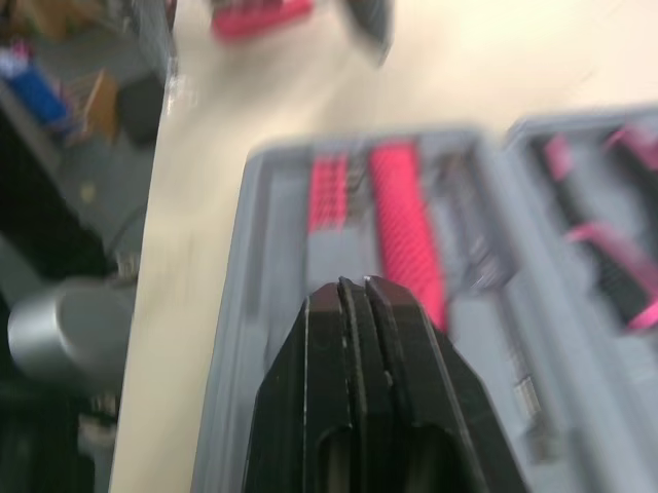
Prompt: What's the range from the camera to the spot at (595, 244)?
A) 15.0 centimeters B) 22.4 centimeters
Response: A

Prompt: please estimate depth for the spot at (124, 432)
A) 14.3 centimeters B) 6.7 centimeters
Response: A

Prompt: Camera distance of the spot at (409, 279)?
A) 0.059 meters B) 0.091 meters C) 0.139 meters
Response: C

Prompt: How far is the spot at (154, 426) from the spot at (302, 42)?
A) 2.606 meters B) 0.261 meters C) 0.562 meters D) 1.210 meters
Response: B

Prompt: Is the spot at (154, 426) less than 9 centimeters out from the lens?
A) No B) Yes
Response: A

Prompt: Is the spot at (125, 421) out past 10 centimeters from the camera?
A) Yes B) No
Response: A

